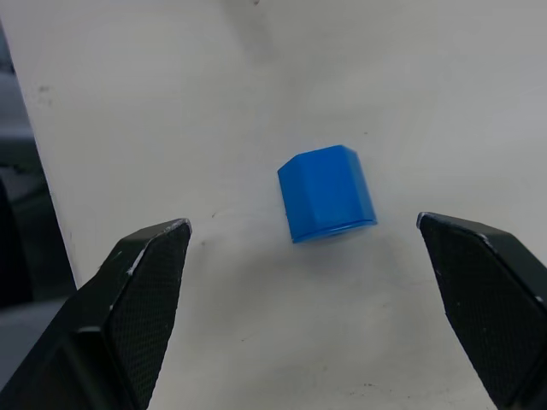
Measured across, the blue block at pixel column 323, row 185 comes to 3.1 centimetres.
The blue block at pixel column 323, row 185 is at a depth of 11.5 centimetres.
